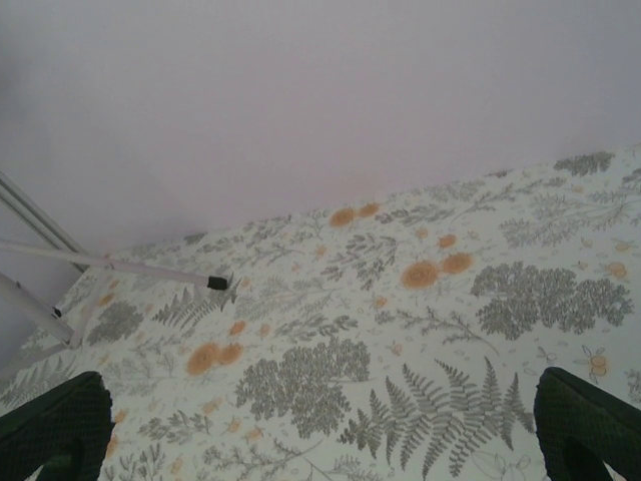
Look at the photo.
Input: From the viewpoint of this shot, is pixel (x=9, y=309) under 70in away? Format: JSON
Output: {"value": true}
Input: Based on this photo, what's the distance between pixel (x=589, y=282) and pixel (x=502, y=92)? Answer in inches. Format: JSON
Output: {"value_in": 8.7}
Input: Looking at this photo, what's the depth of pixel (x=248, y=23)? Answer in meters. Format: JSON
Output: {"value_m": 0.489}
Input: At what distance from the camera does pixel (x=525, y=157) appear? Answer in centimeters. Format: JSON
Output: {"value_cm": 51.4}
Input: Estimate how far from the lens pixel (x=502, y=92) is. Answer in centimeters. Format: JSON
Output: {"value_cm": 46.9}
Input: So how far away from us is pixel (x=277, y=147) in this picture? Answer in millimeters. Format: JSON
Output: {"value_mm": 603}
